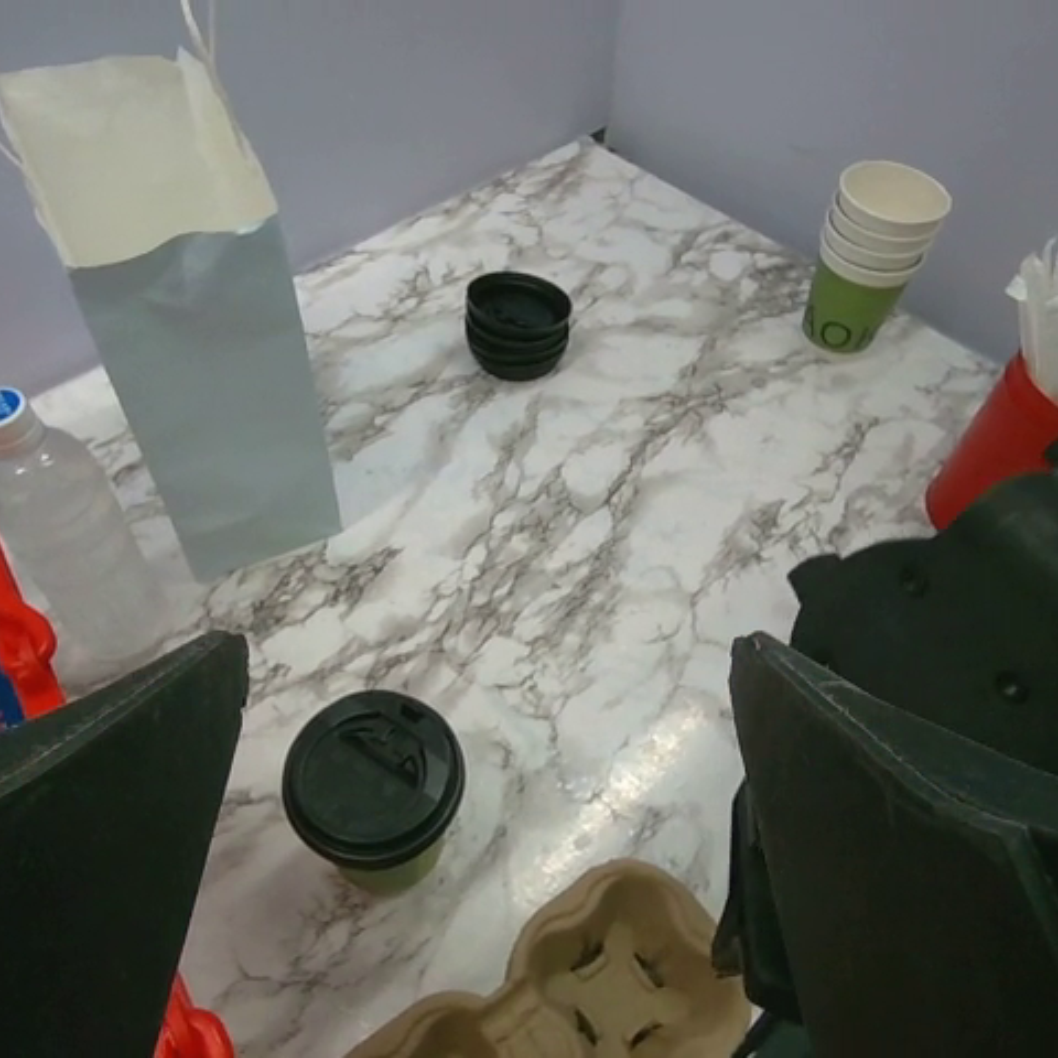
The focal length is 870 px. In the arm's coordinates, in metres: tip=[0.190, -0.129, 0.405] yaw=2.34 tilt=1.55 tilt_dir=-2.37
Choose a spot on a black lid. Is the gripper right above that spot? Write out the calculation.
Black lid: at (375, 772)
Going straight down, the gripper lands at: (471, 1014)
Gap right in the image: about -0.050 m
Gap up in the image: about 0.097 m
Image right, in the arm's axes = (cos(yaw), sin(yaw)) = (cos(2.34), sin(2.34)) = (-0.696, 0.718)
Image up, in the arm's axes = (-sin(yaw), cos(yaw)) = (-0.718, -0.696)
Move = gap right * image right + gap up * image up = -0.050 * (-0.696, 0.718) + 0.097 * (-0.718, -0.696) = (-0.035, -0.103) m
Target = tip + move = (0.190, -0.129) + (-0.035, -0.103) = (0.155, -0.232) m
Length of the move = sqrt((-0.035)^2 + (-0.103)^2) = 0.109 m
Lined up (within 0.02 m)? 0.109 >= 0.02, so no
